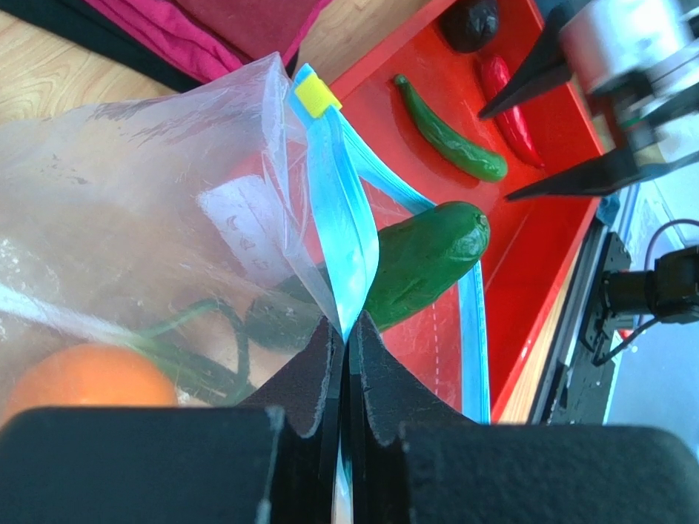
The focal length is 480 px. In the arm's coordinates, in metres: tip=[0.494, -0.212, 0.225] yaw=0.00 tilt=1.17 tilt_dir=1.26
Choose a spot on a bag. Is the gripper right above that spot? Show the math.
Bag: pixel (68, 213)
Spot straight below the gripper: (161, 338)
Gap right in the picture ≈ -0.064 m
Gap up in the picture ≈ 0.068 m
Picture right, in the arm's axes = (cos(yaw), sin(yaw)) = (cos(0.00), sin(0.00)) = (1.000, 0.000)
Picture up, in the arm's axes = (-sin(yaw), cos(yaw)) = (0.000, 1.000)
Move = gap right · picture right + gap up · picture up = -0.064 · (1.000, 0.000) + 0.068 · (0.000, 1.000) = (-0.064, 0.068) m
New position = tip + move = (0.494, -0.212) + (-0.064, 0.068) = (0.430, -0.144) m
Distance to move = √((-0.064)² + 0.068²) = 0.093 m
Lined up (within 0.02 m)? 0.093 ≥ 0.02, so no
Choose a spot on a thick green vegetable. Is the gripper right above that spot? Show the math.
Thick green vegetable: pixel (425, 255)
Spot straight below the gripper: (161, 338)
Gap right in the picture ≈ 0.045 m
Gap up in the picture ≈ 0.029 m
Picture right, in the arm's axes = (cos(yaw), sin(yaw)) = (cos(0.00), sin(0.00)) = (1.000, 0.000)
Picture up, in the arm's axes = (-sin(yaw), cos(yaw)) = (0.000, 1.000)
Move = gap right · picture right + gap up · picture up = 0.045 · (1.000, 0.000) + 0.029 · (0.000, 1.000) = (0.045, 0.029) m
New position = tip + move = (0.494, -0.212) + (0.045, 0.029) = (0.539, -0.183) m
Distance to move = √(0.045² + 0.029²) = 0.054 m
Lined up (within 0.02 m)? 0.054 ≥ 0.02, so no
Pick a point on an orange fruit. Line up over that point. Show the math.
Orange fruit: pixel (85, 382)
Spot straight below the gripper: (161, 338)
Gap right in the picture ≈ -0.052 m
Gap up in the picture ≈ -0.024 m
Picture right, in the arm's axes = (cos(yaw), sin(yaw)) = (cos(0.00), sin(0.00)) = (1.000, 0.000)
Picture up, in the arm's axes = (-sin(yaw), cos(yaw)) = (0.000, 1.000)
Move = gap right · picture right + gap up · picture up = -0.052 · (1.000, 0.000) + (-0.024) · (0.000, 1.000) = (-0.052, -0.024) m
New position = tip + move = (0.494, -0.212) + (-0.052, -0.024) = (0.442, -0.236) m
Distance to move = √((-0.052)² + (-0.024)²) = 0.057 m
Lined up already (within 0.02 m)? 0.057 ≥ 0.02, so no
